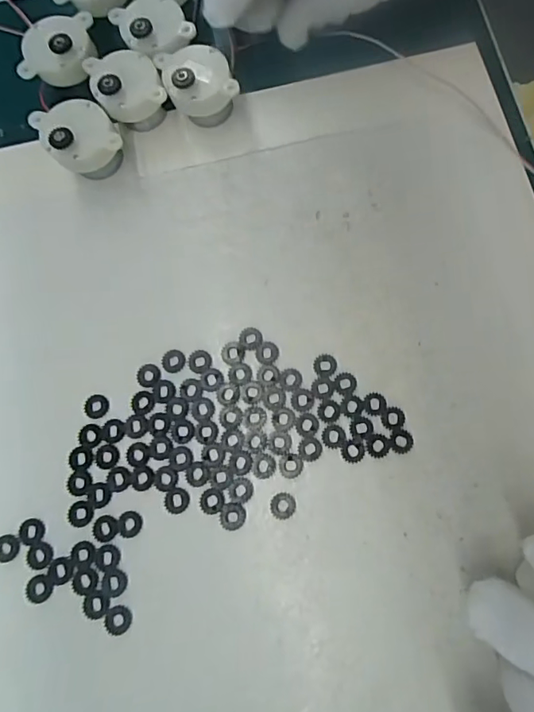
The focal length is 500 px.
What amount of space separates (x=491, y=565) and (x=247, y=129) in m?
0.235

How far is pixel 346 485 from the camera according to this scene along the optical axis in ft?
0.720

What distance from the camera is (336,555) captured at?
0.711 ft

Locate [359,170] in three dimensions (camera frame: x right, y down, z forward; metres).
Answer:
(0.048, -0.095, 0.243)

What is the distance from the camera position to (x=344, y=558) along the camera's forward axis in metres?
0.216

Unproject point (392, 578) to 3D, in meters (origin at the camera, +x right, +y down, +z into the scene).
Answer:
(0.054, 0.091, 0.213)

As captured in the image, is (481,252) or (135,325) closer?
(481,252)

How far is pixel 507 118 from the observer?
0.238m

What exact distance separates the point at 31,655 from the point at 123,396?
10.8cm

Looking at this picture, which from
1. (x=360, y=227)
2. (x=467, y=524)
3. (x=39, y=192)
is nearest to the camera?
(x=467, y=524)

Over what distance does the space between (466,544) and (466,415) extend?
5.3 centimetres

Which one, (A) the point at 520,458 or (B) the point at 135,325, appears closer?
(A) the point at 520,458

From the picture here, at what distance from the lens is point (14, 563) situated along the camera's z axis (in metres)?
0.236

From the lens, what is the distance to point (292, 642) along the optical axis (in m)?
0.216

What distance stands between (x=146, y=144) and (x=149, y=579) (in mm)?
206

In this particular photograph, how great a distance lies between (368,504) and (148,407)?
107 mm

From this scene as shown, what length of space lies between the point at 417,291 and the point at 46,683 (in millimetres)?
225

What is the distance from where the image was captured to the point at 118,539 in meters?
0.231

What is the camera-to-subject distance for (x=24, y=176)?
269 millimetres

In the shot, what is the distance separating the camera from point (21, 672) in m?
0.231

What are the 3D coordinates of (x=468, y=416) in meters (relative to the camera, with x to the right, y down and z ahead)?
(0.091, 0.026, 0.216)

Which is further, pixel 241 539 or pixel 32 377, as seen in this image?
pixel 32 377

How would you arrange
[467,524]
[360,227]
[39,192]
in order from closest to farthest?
[467,524] → [360,227] → [39,192]
